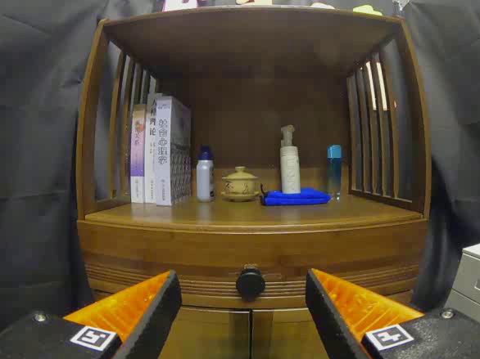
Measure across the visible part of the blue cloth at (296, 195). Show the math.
Real span ≈ 13.3 cm
Edge pixels: (263, 198), (327, 194)
Span in pixels = √((327 − 263)² + (198 − 194)²) = 64 px
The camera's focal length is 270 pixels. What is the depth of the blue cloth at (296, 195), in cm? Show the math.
Depth = focal length × real span ÷ span in pixels = 270 × 13.3 ÷ 64 = 56.1 cm
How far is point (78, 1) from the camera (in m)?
0.92
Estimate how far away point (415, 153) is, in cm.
35.9
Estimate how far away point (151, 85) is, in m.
0.67
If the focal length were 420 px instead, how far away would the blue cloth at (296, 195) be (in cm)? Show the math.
Depth = focal length × real span ÷ span in pixels = 420 × 13.3 ÷ 64 = 87.3 cm
